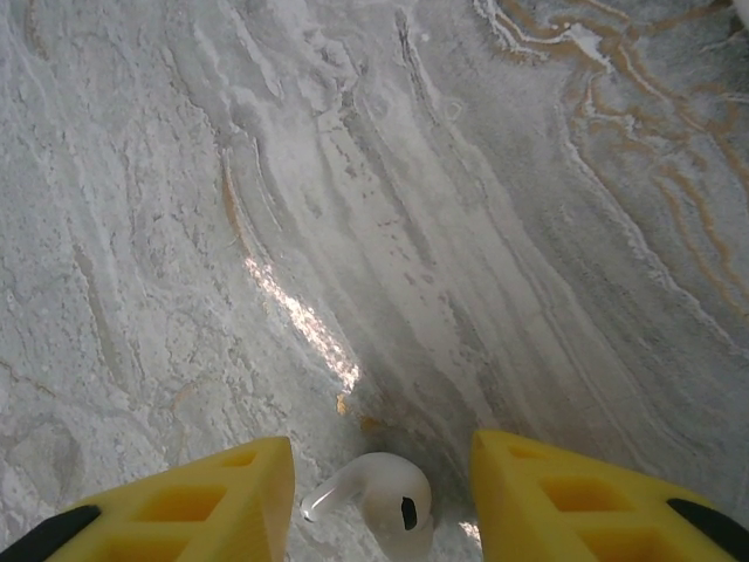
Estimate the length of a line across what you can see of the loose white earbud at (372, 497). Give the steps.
Actual span ≈ 2.5 cm
Endpoints: (330, 477), (432, 526)
Span in pixels = √((432 - 330)² + (526 - 477)²) = 113 px
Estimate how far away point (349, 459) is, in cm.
10.8
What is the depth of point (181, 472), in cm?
7.4
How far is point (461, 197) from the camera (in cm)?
9.6
